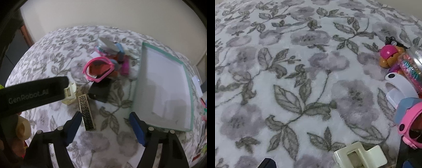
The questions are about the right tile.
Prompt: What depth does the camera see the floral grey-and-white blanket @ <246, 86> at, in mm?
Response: 224 millimeters.

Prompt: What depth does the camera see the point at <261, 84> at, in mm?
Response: 225 millimeters.

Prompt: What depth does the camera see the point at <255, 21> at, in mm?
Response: 343 millimeters.

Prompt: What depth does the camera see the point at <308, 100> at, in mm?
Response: 206 millimeters.

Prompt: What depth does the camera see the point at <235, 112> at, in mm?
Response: 198 millimeters.

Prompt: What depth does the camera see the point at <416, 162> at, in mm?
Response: 81 millimeters.

